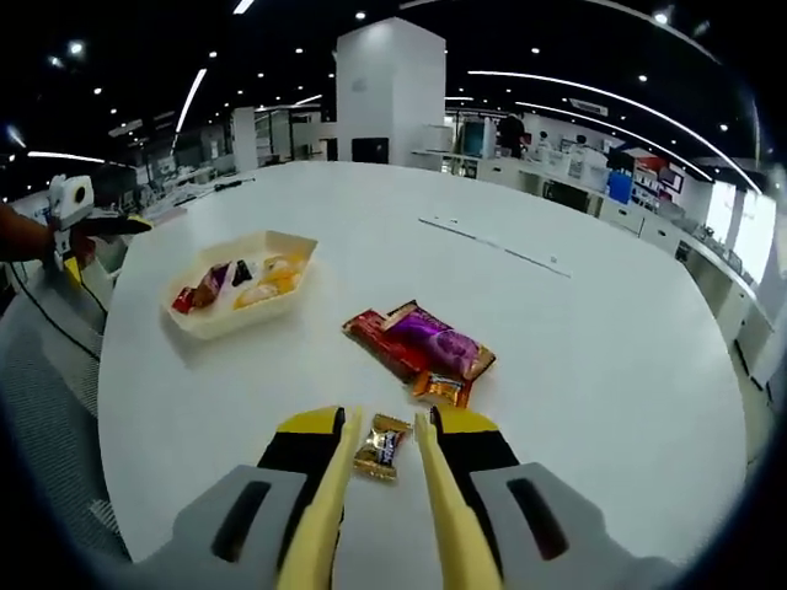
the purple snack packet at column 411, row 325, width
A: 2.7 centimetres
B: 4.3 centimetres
A
